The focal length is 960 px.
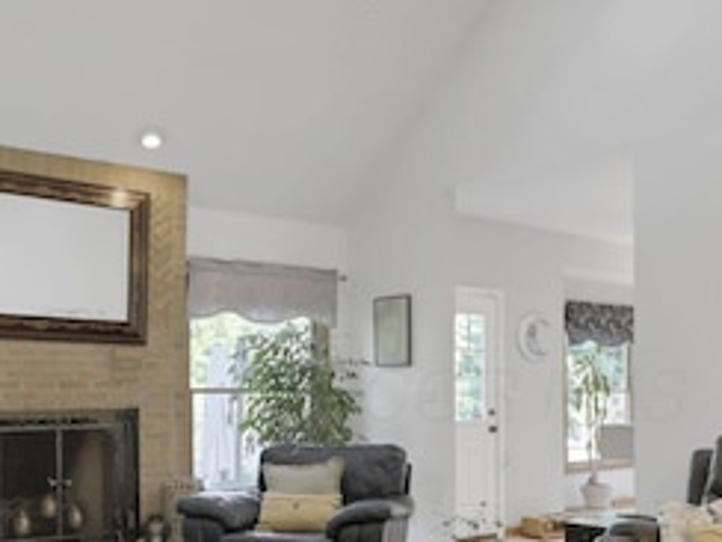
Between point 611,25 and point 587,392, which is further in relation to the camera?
point 587,392

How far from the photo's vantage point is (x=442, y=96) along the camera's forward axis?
6.62 meters

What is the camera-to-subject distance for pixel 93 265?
20.1 ft

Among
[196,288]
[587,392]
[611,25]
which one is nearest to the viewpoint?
[611,25]

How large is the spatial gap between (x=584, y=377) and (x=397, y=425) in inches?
94.0

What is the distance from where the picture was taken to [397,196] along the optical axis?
7.02m

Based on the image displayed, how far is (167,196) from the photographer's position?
6467 mm

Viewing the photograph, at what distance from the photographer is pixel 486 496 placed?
708 centimetres

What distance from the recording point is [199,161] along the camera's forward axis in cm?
651

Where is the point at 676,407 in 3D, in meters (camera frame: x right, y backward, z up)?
(1.63, -4.75, -0.70)

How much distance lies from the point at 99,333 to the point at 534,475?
343 centimetres

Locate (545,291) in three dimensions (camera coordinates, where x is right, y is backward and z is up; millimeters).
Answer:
(1499, -7619, -173)

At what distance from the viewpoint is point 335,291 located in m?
7.34

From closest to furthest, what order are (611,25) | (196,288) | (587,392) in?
(611,25), (196,288), (587,392)

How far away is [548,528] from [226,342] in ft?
9.26

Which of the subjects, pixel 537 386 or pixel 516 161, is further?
pixel 537 386

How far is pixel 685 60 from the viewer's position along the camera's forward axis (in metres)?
4.92

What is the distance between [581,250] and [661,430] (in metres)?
3.37

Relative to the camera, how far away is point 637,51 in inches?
204

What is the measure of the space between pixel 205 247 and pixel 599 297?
11.5 ft

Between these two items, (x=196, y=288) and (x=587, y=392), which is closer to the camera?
(x=196, y=288)

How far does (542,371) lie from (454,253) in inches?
57.4

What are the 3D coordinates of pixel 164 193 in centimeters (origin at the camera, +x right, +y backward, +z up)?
(-121, -646, 46)
